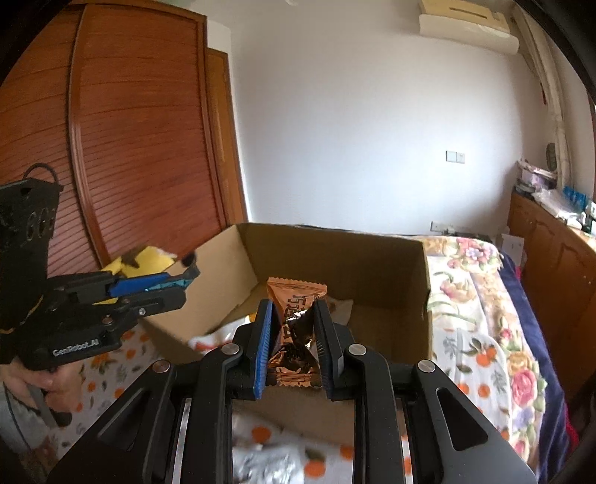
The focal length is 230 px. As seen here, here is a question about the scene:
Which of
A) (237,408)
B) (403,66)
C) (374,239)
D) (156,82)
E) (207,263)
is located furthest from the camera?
(403,66)

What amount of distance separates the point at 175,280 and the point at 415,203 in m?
1.908

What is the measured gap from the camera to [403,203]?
171.8cm

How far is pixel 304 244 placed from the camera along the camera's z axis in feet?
1.140

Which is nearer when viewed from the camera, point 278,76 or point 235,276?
point 235,276

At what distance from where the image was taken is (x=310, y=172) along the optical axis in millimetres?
1937

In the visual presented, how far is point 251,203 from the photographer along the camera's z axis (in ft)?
7.656

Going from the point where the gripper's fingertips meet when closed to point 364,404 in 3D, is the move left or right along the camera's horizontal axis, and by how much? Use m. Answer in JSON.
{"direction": "right", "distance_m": 0.019}

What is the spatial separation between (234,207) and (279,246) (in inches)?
73.50

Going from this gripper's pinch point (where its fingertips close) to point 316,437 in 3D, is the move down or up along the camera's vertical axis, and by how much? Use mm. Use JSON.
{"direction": "down", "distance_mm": 152}

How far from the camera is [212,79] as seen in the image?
3.079 feet

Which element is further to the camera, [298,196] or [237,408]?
[298,196]

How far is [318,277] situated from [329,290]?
28mm

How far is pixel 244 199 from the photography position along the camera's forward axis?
2268 mm

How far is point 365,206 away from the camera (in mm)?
1875

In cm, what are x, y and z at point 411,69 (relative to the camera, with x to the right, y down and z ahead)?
(91.4, -135.5, 118.0)

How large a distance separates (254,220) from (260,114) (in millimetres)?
1094

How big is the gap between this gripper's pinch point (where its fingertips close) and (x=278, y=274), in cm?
26.7

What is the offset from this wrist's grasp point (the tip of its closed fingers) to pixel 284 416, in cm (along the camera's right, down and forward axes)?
(-0.8, 11.5, 3.4)

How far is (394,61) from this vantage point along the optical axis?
1.202 metres

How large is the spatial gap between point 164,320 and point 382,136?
1.833 metres

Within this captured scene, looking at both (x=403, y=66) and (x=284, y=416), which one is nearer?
(x=284, y=416)

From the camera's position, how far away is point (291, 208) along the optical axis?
2.179 m

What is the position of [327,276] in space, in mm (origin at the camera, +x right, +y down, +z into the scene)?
(54, 46, 351)

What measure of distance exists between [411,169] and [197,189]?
1540mm

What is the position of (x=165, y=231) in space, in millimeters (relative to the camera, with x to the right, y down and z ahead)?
(-548, -64, 878)

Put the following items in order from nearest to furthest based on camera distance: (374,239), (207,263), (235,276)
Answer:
(374,239)
(207,263)
(235,276)
